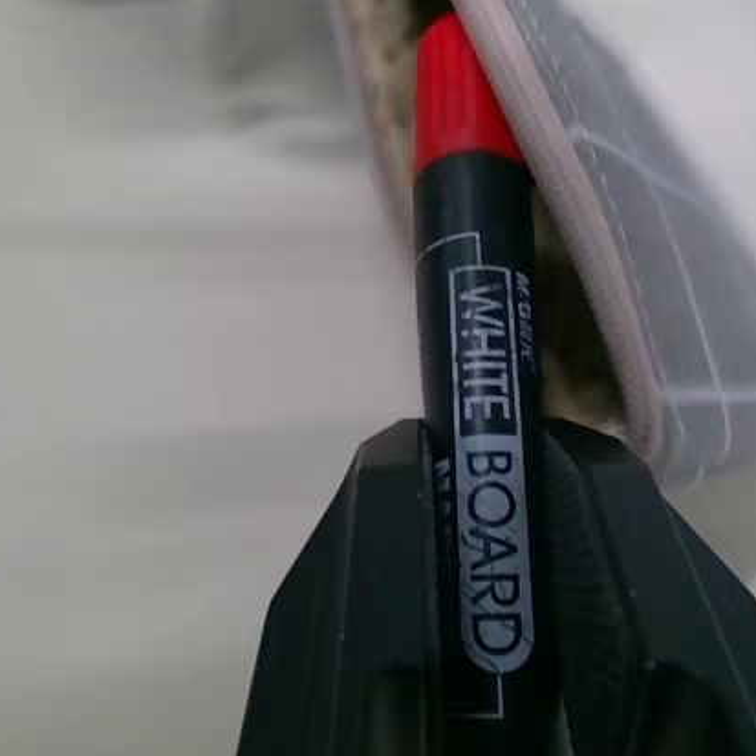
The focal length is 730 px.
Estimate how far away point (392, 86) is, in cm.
12.1
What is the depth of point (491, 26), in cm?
10.2
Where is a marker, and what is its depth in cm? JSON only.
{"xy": [473, 180], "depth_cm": 9.9}
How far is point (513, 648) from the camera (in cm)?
7.7
